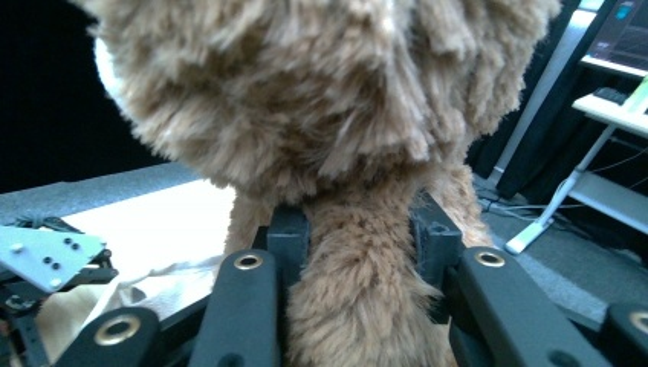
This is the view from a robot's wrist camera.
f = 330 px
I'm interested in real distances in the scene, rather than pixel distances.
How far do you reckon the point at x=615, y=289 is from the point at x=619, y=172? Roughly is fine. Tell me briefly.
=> Best guess: 0.6 metres.
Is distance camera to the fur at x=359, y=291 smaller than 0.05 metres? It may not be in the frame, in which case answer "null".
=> no
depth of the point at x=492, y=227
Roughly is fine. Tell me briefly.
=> It's about 1.8 metres away.
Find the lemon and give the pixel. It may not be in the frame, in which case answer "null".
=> null
